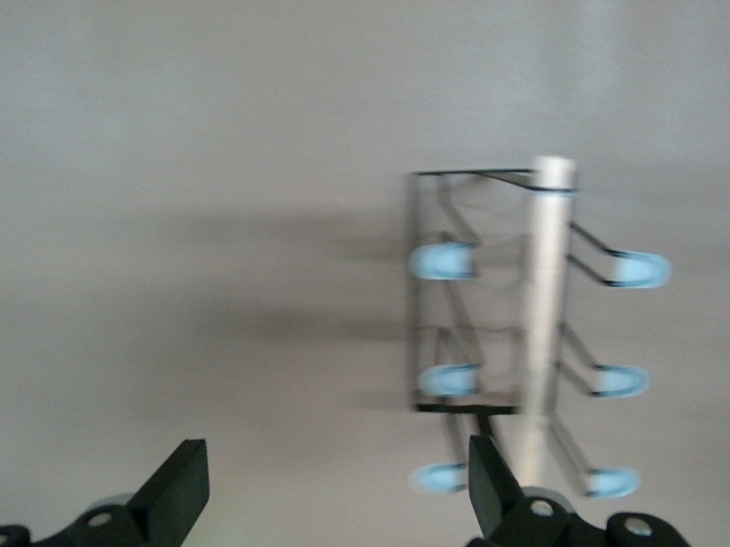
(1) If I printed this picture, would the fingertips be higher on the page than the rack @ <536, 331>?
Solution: No.
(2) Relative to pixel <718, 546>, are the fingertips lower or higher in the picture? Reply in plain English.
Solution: The fingertips are higher in the picture.
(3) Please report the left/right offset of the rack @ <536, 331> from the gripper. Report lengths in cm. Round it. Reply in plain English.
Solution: Laterally, the rack @ <536, 331> lies away from the gripper tips by 16 centimetres to the right.
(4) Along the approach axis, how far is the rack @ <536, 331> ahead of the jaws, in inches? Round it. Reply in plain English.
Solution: In the gripper's forward direction, the gap from the tips to the rack @ <536, 331> measures 9 inches.
